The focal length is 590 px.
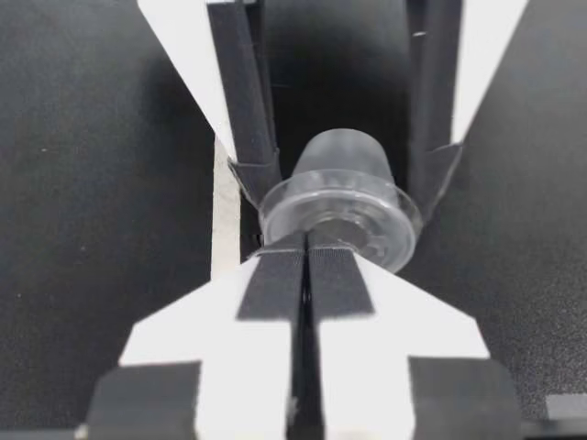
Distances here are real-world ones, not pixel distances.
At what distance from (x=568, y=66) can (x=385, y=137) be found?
7.1 centimetres

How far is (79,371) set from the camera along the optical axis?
0.576 ft

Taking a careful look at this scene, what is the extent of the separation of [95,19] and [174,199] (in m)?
0.08

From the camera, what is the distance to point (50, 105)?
0.661 feet

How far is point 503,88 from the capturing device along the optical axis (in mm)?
204

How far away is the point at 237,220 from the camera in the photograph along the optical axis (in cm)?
19.1

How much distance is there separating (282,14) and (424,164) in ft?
0.33

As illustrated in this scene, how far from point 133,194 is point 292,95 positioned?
6.3cm

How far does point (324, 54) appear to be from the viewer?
0.684 ft

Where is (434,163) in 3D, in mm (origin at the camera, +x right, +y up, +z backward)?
(30, 13, -143)

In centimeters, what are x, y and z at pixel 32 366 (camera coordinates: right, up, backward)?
(-8.4, -4.5, -17.6)

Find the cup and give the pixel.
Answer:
[335,197]

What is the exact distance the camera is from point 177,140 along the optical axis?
0.651 ft

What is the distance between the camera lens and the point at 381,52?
0.21 m

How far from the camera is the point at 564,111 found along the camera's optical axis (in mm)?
202
